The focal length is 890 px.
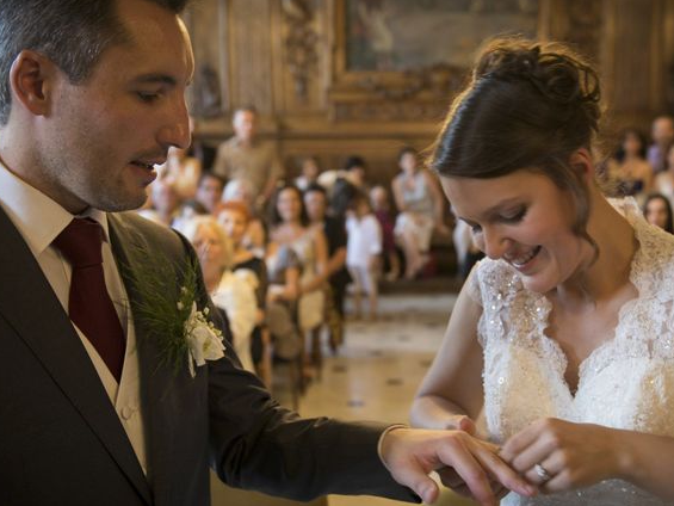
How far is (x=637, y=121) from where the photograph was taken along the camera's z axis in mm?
13494

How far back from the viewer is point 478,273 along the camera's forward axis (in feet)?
6.82

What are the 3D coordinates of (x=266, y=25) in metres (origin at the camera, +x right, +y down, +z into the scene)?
(-1.08, -3.49, 13.71)

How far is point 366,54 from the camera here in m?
13.6

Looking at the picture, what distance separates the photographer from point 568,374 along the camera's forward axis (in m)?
1.99

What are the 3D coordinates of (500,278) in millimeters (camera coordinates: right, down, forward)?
(379, 59, 2060)

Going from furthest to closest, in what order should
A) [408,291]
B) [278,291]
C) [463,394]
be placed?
[408,291], [278,291], [463,394]

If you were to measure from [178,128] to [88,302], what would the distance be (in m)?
0.34

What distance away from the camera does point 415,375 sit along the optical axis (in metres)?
7.29

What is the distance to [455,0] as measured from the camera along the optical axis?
1339 centimetres

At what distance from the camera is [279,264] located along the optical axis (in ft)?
22.9

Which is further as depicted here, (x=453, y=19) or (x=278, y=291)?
(x=453, y=19)

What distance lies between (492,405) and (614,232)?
0.47 m

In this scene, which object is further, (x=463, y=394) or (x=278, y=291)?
(x=278, y=291)

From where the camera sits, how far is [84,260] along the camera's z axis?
5.13 ft

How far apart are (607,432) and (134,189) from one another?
956 mm

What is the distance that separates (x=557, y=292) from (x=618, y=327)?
0.59 ft

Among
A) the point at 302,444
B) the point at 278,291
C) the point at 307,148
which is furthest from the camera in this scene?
the point at 307,148

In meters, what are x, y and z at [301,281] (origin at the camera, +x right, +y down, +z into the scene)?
(-0.29, 0.23, 7.20)

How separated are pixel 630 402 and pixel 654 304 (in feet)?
0.70

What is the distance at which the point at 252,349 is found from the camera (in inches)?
225

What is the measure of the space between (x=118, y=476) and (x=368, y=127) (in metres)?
12.4

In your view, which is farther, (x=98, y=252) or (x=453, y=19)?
(x=453, y=19)
